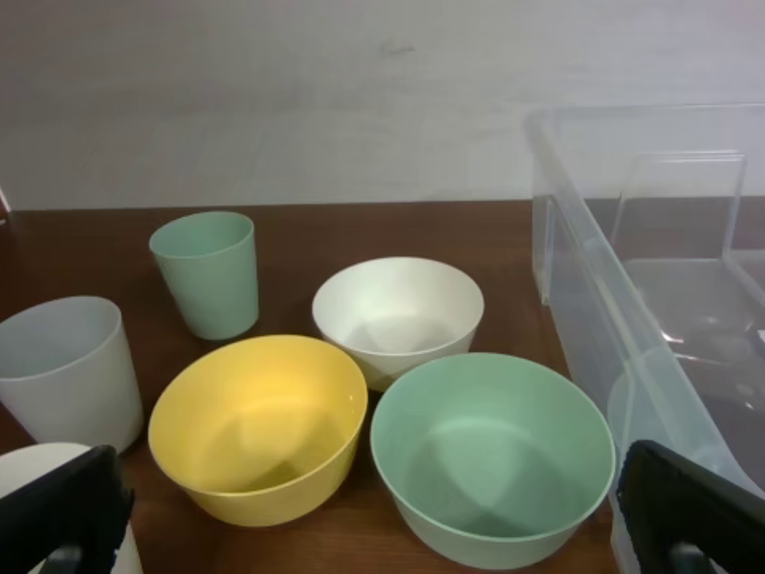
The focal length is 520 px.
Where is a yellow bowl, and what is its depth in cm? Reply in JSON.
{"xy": [262, 407], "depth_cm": 31.5}
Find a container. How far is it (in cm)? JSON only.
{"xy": [493, 448], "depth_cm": 30.5}
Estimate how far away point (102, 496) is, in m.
0.087
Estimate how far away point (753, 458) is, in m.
0.290
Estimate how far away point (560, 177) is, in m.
0.340
